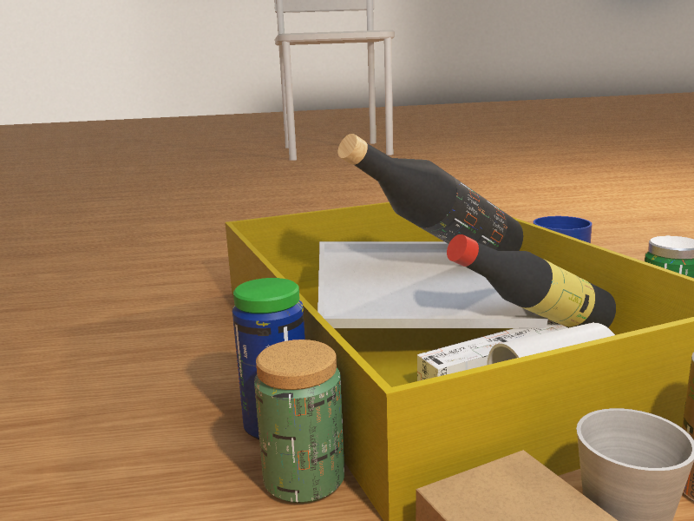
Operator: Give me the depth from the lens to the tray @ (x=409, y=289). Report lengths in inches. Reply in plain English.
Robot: Estimated at 32.4 inches.
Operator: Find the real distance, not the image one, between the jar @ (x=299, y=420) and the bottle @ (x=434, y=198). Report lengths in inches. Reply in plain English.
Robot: Somewhere around 13.6 inches.
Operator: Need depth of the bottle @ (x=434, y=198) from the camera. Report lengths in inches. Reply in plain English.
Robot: About 29.6 inches from the camera.
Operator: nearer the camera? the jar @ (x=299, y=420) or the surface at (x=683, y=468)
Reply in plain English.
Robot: Pretty sure it's the surface at (x=683, y=468).
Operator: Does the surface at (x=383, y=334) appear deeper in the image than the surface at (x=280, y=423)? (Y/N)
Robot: Y
